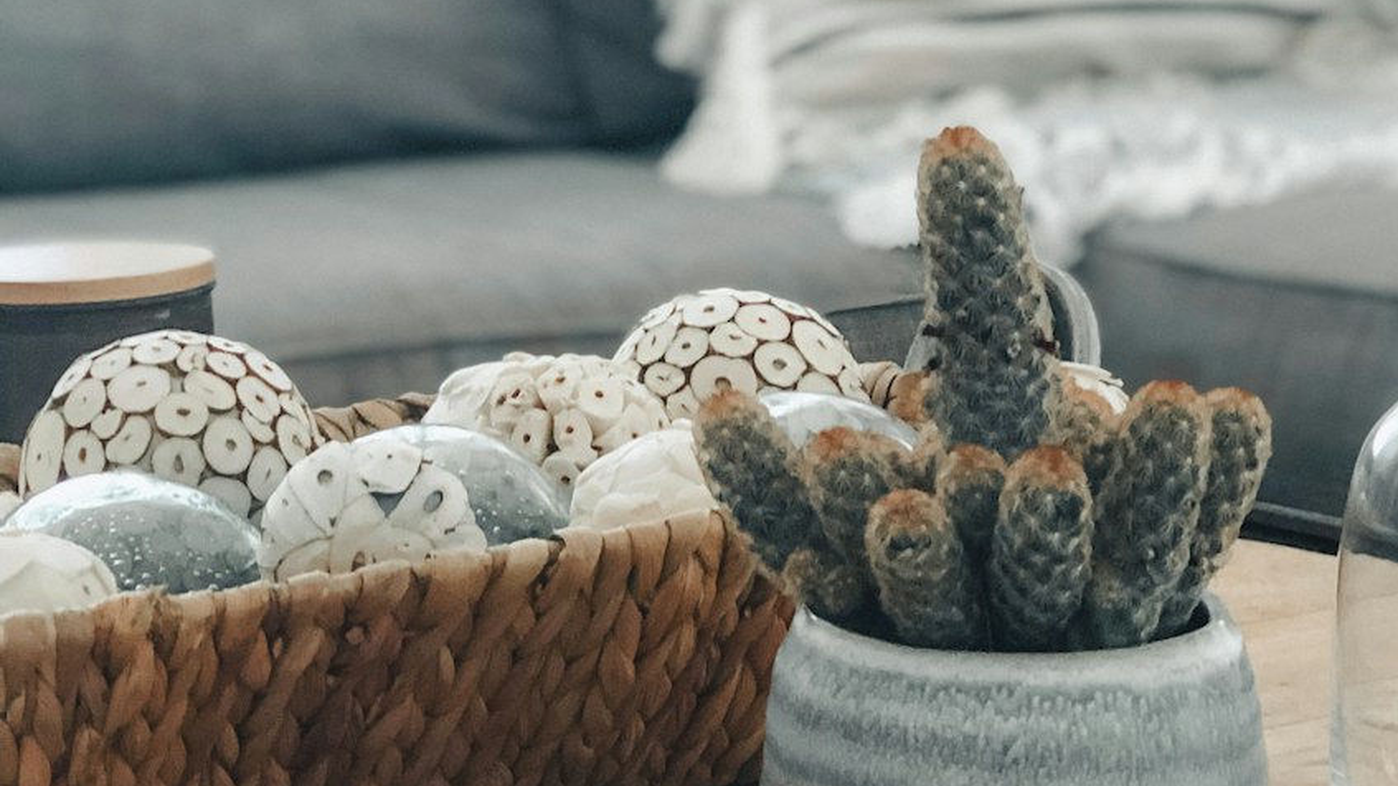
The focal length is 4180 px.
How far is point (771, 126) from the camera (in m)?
2.507
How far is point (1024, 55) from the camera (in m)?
2.579
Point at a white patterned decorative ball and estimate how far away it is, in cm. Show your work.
Location: (403, 502)
Opposite edges: (264, 522), (547, 482)
Span in pixels = √((547 − 264)² + (522 − 482)²) = 286 px
Real span ≈ 8.3 cm
Depth = focal length × real span ÷ span in pixels = 4180 × 8.3 ÷ 286 = 121.3 cm
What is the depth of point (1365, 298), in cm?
218.4
